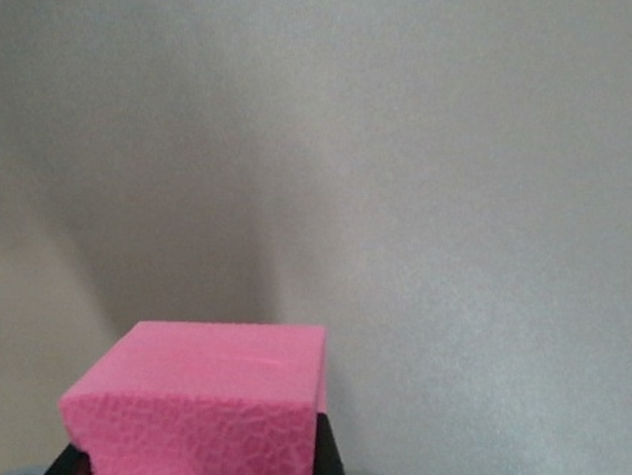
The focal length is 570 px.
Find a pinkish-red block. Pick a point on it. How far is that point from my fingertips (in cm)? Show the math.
Where the fingertips would meet: at (208, 459), depth ~ 16.4 cm
Pinkish-red block: at (192, 418), depth ~ 12.3 cm
Forward = object depth - fingertip depth = 12.3 - 16.4 = -4.1 cm
Right of the fingertips ~ -0.1 cm
Down from the fingertips ~ -2.5 cm
Straight-line distance = sqrt(forward**2 + right**2 + down**2) = sqrt((-4.1)**2 + (-0.1)**2 + (-2.5)**2) = 4.8 cm
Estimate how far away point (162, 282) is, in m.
0.236
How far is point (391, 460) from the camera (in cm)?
23.5
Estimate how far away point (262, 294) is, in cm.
23.1
